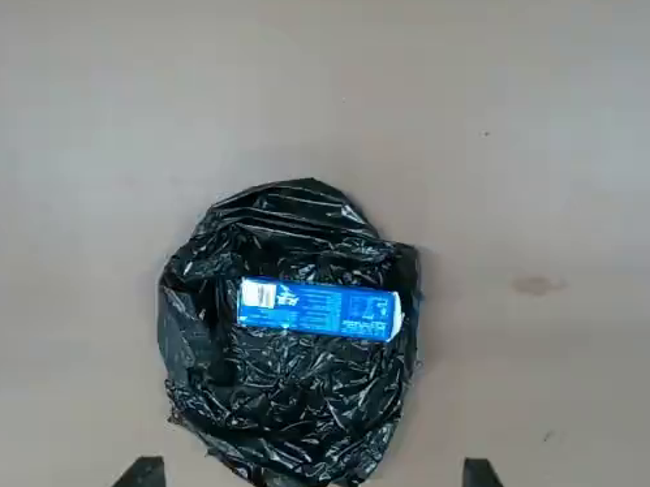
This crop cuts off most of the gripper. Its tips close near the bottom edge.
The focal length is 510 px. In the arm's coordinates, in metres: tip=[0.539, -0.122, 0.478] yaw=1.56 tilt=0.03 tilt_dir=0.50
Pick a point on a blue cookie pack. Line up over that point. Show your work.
Blue cookie pack: at (319, 309)
Where the gripper would land: (336, 290)
Offset right in the image ≈ -0.020 m
Offset up in the image ≈ -0.021 m
Image right, in the arm's axes = (cos(yaw), sin(yaw)) = (cos(1.56), sin(1.56)) = (0.011, 1.000)
Image up, in the arm's axes = (-sin(yaw), cos(yaw)) = (-1.000, 0.011)
Move = offset right * image right + offset up * image up = -0.020 * (0.011, 1.000) + (-0.021) * (-1.000, 0.011) = (0.021, -0.020) m
Goal = tip + move = (0.539, -0.122) + (0.021, -0.020) = (0.560, -0.142) m
Length of the move = sqrt(0.021^2 + (-0.020)^2) = 0.029 m
Lined up to begin with (within 0.02 m)? 0.029 >= 0.02, so no
